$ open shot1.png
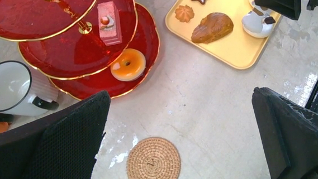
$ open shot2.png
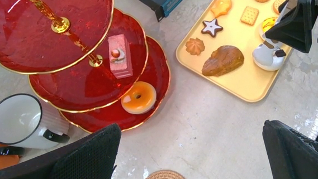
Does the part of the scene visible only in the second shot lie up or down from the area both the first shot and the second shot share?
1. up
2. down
1.
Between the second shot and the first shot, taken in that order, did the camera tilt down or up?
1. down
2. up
1.
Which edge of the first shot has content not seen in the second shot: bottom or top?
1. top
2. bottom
2.
